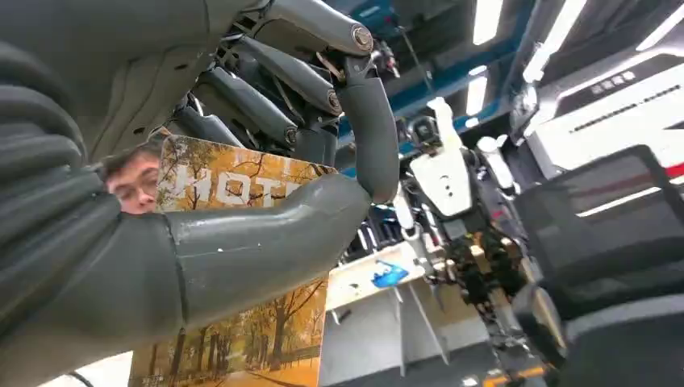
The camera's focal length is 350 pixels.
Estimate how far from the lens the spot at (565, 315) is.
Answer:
About 112.6 centimetres.
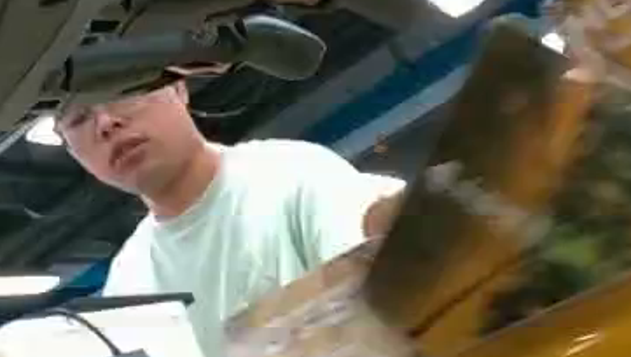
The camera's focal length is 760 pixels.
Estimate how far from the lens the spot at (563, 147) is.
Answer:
About 11.1 centimetres.
